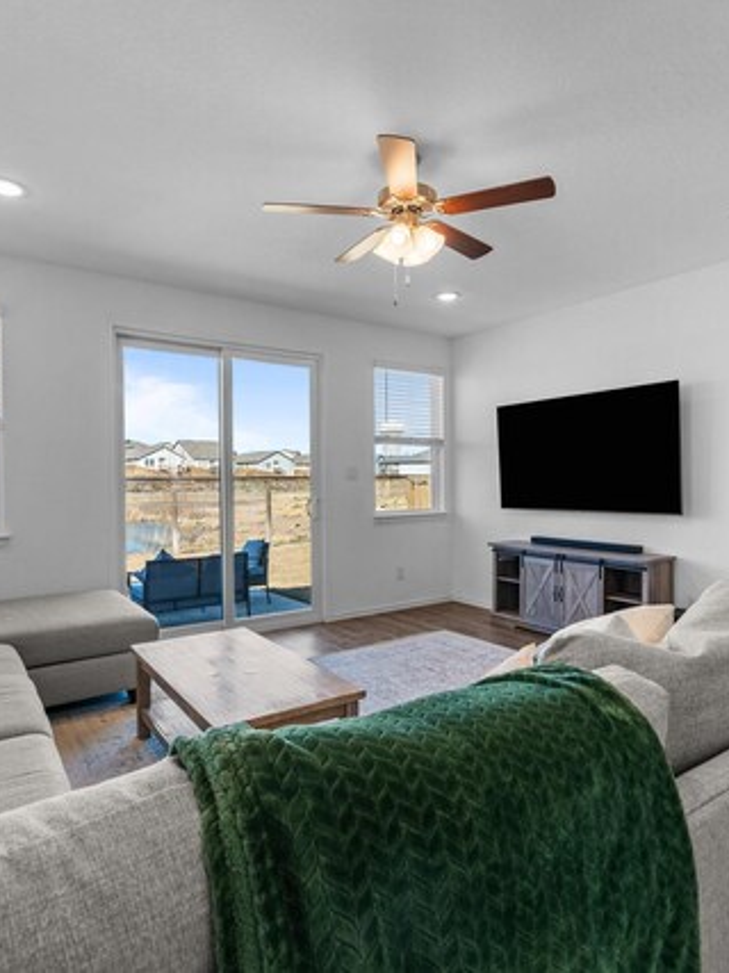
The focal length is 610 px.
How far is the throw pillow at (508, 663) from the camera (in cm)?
127.3
